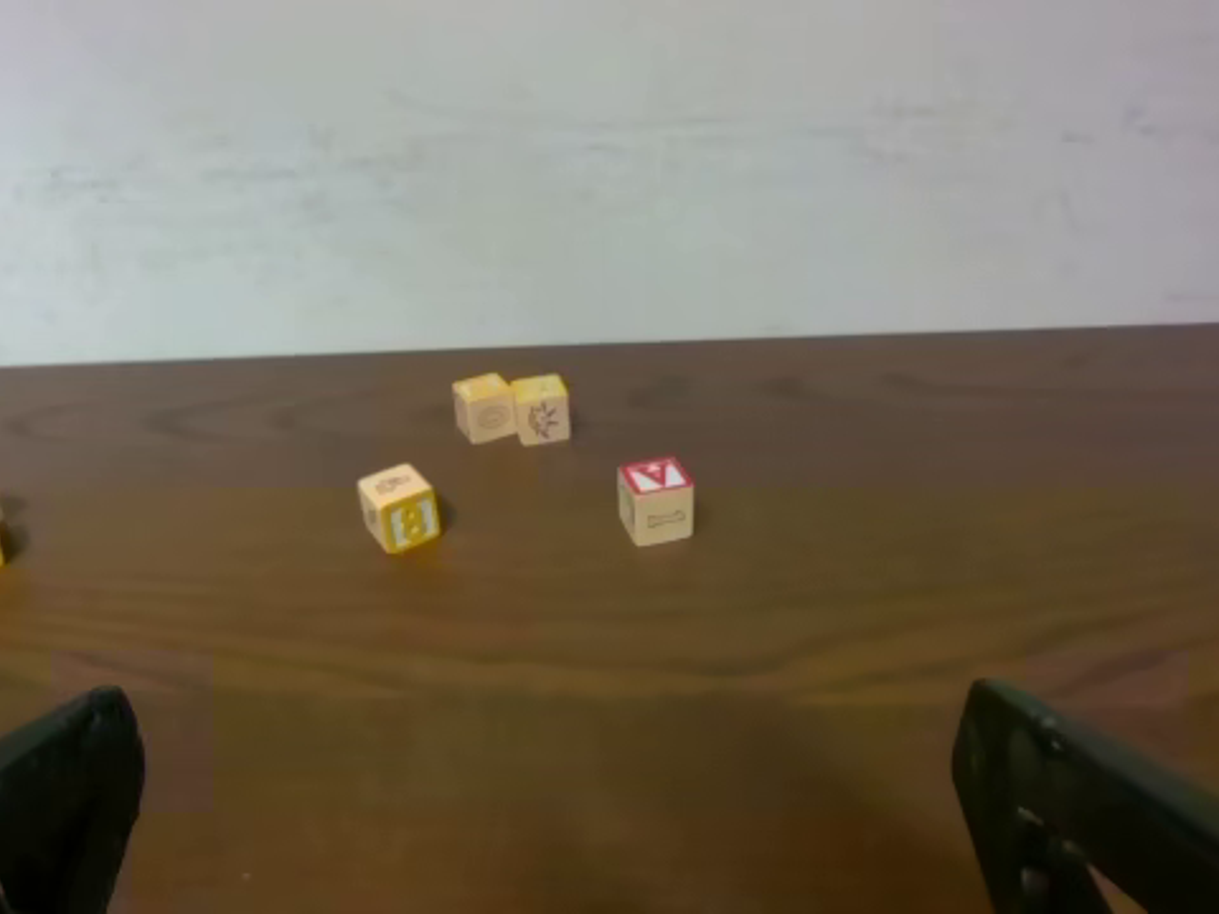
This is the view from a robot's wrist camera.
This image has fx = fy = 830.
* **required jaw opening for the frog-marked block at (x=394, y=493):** 34 millimeters
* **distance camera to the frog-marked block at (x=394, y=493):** 396 millimeters
